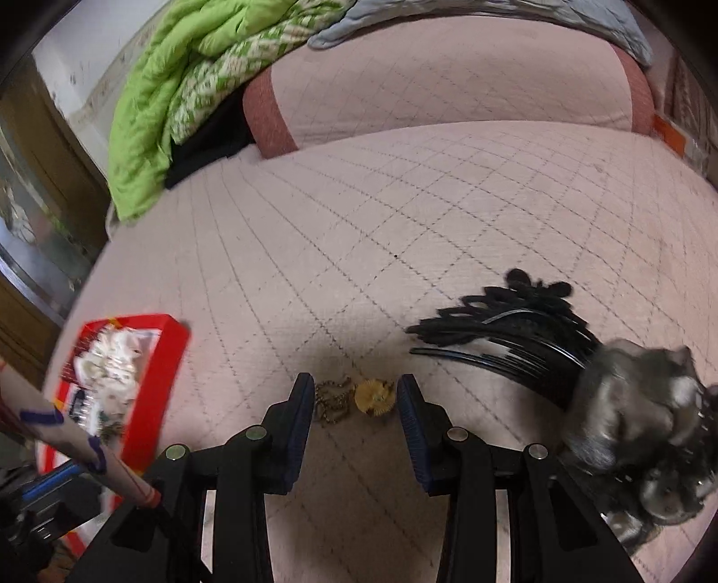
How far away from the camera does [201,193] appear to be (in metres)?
0.406

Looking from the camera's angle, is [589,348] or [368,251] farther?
[368,251]

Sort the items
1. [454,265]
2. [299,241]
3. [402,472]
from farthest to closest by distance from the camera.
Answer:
[299,241] > [454,265] > [402,472]

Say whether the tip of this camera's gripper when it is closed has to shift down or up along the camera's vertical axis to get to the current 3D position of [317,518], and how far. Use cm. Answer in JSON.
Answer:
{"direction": "down", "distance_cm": 6.7}

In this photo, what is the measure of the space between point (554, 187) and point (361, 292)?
0.652 feet

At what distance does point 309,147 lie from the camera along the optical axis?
40.8 centimetres

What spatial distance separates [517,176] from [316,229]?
193mm

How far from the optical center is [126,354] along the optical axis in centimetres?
17.4

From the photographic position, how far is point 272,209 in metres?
0.280

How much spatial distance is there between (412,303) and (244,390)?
11.8 centimetres

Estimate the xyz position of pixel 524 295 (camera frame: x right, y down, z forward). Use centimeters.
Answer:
(7.4, -0.6, 10.3)

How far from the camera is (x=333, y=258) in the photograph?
0.202 m

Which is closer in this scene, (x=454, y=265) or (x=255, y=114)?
(x=454, y=265)

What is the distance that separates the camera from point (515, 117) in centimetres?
28.9

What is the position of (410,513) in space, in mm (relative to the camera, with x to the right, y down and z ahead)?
(26, 93, 98)

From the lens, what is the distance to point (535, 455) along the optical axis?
0.198ft

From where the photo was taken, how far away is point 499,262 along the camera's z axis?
0.518ft

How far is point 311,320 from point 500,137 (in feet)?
1.013

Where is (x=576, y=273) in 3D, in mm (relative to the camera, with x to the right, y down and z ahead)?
(143, -23, 134)

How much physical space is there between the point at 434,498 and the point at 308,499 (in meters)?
0.062

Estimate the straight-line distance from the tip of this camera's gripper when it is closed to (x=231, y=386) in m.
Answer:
0.092

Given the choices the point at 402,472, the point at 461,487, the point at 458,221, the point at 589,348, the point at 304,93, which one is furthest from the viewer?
the point at 304,93

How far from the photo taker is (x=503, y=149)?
0.761 ft

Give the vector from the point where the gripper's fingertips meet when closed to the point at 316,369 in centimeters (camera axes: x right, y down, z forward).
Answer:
(-2.3, -0.2, 2.7)

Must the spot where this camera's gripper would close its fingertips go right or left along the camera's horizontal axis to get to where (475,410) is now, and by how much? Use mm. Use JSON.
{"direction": "right", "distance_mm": 57}

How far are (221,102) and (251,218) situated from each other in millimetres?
345
